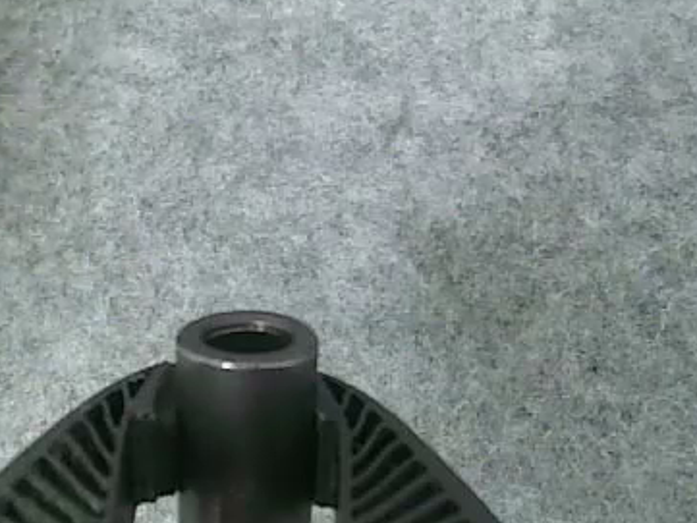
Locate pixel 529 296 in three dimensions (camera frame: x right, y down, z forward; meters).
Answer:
(0.046, 0.009, 0.223)

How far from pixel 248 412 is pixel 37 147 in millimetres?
162

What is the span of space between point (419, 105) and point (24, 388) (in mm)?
132

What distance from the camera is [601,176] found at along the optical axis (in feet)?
0.756

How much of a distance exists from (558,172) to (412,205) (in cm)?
3.9

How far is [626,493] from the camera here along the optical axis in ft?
0.681

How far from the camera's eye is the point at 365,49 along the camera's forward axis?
0.813 ft

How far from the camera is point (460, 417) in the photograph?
0.215 meters

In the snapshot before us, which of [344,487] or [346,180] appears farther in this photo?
[346,180]

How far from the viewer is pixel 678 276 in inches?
8.71

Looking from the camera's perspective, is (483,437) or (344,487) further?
(483,437)

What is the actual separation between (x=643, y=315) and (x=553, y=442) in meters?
0.039

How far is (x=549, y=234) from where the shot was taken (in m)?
0.227

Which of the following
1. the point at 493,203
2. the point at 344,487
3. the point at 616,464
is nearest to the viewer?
the point at 344,487

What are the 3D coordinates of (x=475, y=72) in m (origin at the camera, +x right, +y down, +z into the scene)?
(0.035, -0.052, 0.243)

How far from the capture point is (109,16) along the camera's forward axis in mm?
259

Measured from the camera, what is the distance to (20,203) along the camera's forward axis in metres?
0.243
